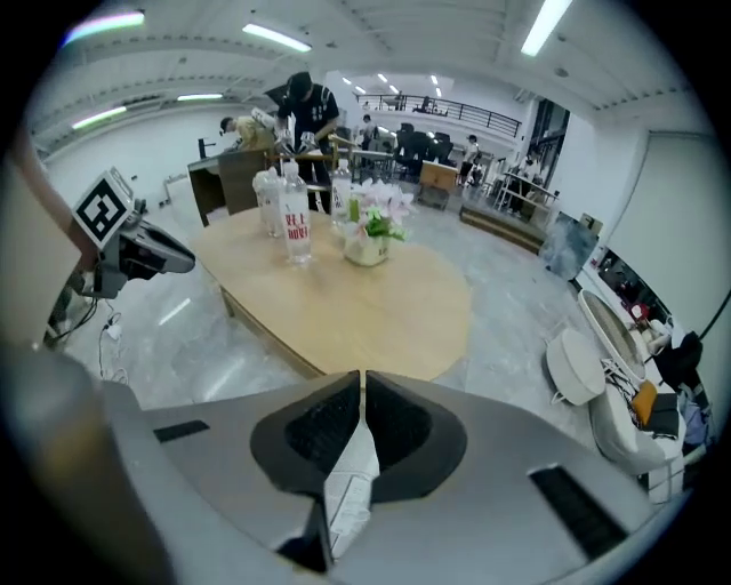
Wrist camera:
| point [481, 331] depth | 0.87 m |
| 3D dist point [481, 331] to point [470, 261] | 0.86 m |
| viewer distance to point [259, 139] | 1.74 m |
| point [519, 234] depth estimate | 2.22 m |
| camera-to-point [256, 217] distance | 0.64 m |
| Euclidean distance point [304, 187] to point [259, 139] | 2.70 m |
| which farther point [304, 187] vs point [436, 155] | point [436, 155] |
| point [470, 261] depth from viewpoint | 1.49 m |
